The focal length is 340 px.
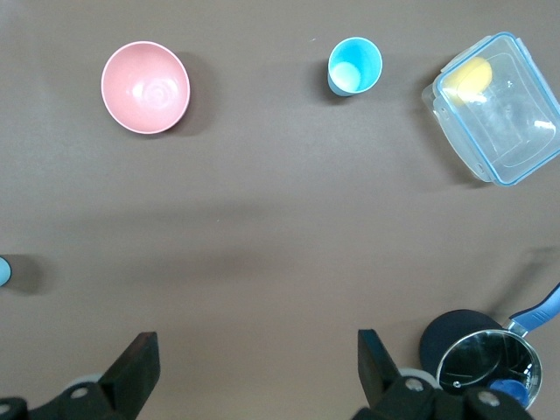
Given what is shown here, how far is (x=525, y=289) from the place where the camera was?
24.04 inches

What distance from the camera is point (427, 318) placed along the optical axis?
61.9 centimetres

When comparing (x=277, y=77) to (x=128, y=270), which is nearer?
(x=277, y=77)

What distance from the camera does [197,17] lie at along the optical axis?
539mm

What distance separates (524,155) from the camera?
0.53 meters

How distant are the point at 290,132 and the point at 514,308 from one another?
1.704 ft

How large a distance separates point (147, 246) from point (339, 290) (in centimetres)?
35.1

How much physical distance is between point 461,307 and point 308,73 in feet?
1.63

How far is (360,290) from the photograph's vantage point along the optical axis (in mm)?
609

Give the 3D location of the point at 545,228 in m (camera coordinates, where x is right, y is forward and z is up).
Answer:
(0.466, 0.593, -0.031)

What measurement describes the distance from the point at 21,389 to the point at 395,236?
75.0 centimetres

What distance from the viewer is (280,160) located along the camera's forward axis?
574mm

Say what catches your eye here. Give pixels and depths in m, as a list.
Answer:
- black pot (482, 367): 0.567 m

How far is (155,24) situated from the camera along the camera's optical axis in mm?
540

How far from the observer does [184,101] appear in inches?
21.16

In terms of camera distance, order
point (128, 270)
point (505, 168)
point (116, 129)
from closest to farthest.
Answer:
point (505, 168)
point (116, 129)
point (128, 270)

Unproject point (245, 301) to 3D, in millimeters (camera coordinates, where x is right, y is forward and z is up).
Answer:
(-66, 611, -162)

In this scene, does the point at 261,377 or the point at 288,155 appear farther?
the point at 261,377
